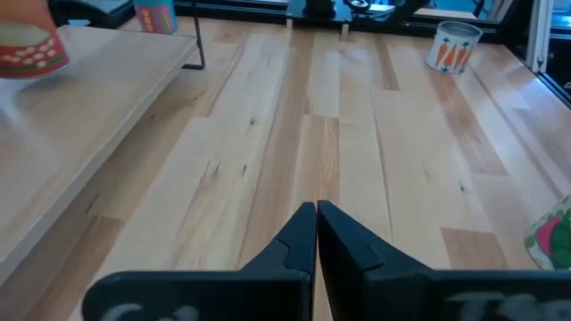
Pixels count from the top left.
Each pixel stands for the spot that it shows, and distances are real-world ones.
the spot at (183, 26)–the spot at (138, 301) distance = 58.4 centimetres.
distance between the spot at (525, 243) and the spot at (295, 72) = 33.0 centimetres.
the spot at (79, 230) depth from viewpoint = 22.5 centimetres.
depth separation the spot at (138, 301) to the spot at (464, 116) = 33.1 centimetres.
